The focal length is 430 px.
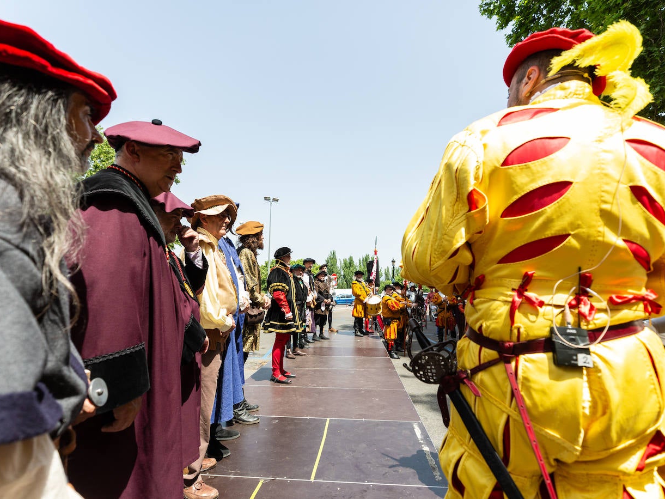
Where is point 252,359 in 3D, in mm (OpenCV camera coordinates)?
(-1529, 2098, 8208)

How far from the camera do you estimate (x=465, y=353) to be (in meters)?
1.62

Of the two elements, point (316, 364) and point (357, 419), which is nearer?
point (357, 419)

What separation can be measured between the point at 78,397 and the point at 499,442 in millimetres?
1259

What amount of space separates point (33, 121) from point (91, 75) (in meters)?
0.24

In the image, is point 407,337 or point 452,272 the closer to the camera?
point 452,272

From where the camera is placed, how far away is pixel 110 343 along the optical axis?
140 centimetres

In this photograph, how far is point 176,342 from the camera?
73.1 inches

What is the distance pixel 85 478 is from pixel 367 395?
450 cm

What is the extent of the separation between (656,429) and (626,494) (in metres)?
0.23

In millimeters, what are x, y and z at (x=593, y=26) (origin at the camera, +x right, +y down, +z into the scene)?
(4476, -3818, 7435)

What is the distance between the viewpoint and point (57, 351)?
2.91 feet

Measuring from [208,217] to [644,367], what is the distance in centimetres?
312

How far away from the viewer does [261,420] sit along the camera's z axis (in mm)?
4573

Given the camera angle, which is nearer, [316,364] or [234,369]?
[234,369]

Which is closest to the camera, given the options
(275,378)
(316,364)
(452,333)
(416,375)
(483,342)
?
(483,342)

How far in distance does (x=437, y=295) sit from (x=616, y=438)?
1013 centimetres

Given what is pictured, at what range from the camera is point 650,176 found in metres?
1.43

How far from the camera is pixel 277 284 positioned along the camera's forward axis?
6.55m

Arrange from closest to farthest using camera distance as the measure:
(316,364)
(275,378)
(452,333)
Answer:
(275,378)
(316,364)
(452,333)

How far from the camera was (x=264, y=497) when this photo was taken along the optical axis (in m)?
2.93

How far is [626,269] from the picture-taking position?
4.72ft

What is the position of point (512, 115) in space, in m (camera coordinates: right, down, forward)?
(0.65, -0.48, 1.56)
